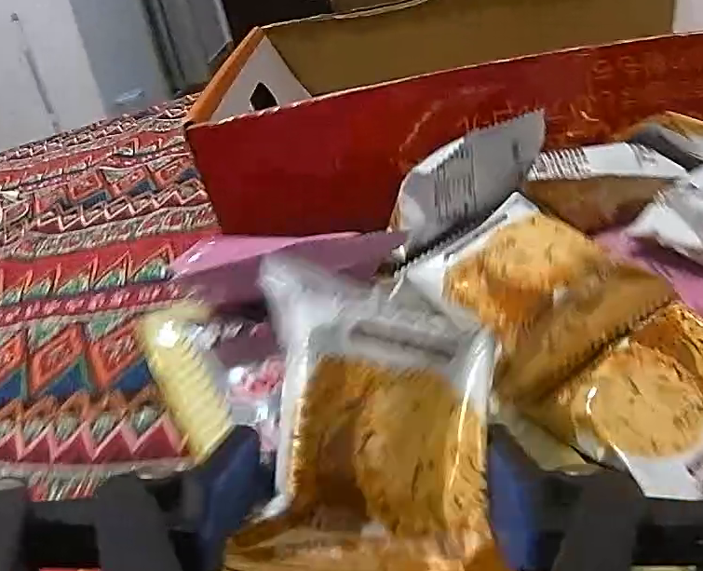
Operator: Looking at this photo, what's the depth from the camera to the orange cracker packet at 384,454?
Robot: It's about 0.137 m away.
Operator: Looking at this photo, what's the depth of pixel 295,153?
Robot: It's about 0.300 m away.
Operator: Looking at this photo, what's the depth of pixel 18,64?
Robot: It's about 2.520 m away.
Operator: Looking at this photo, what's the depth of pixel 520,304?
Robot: It's about 0.187 m away.
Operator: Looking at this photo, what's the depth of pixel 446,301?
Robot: It's about 0.198 m away.
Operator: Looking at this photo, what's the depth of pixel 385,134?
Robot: It's about 0.293 m away.
